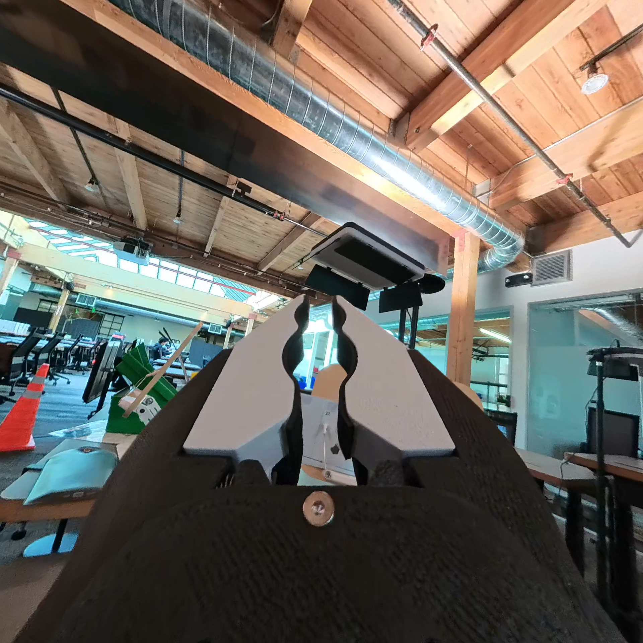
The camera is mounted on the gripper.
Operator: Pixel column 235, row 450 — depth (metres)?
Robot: about 0.06 metres
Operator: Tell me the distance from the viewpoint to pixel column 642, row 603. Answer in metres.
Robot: about 1.66 metres
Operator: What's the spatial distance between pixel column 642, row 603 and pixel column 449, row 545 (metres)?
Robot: about 3.05 metres
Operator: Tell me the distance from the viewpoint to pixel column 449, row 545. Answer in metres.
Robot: about 0.05 metres
